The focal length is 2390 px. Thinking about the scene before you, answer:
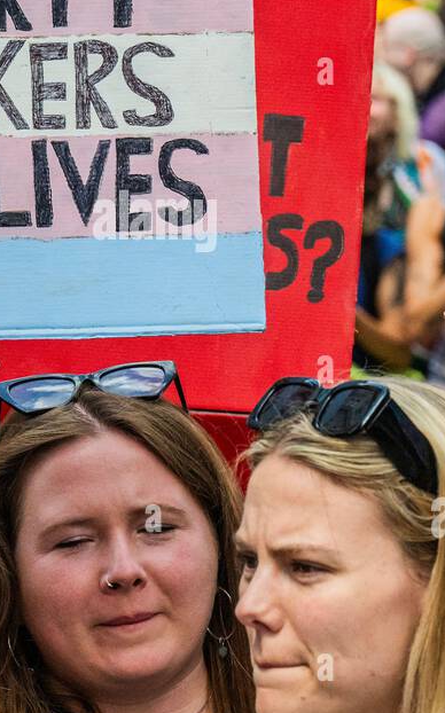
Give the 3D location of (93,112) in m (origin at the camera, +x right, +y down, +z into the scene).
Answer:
(-0.16, -0.29, 2.87)

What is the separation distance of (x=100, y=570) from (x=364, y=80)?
0.94 m

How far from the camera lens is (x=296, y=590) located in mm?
2327

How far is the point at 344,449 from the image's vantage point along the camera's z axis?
235 cm

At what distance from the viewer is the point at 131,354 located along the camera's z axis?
333 cm

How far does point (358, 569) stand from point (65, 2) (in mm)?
899

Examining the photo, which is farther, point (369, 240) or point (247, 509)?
point (369, 240)

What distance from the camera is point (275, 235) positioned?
334 centimetres

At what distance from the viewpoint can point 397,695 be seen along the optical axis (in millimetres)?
2350

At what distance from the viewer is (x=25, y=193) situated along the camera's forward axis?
285cm

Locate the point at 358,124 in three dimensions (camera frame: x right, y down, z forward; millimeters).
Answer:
(191, -326, 3349)

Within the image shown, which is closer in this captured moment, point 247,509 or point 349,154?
point 247,509

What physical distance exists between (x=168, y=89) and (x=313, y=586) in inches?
30.8

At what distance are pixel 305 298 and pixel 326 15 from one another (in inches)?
15.7

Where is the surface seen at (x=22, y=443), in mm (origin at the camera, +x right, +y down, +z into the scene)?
(-236, 102, 2818)

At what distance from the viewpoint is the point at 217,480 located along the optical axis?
2840 millimetres

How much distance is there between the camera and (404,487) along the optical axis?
2.34 meters

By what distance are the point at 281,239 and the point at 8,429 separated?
631 mm

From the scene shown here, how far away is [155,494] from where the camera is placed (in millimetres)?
2776

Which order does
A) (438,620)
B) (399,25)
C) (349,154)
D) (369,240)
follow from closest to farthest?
(438,620)
(349,154)
(369,240)
(399,25)

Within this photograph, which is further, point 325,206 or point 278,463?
point 325,206

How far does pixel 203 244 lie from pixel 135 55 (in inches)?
9.8

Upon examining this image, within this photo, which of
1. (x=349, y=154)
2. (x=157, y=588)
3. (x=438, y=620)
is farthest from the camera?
(x=349, y=154)
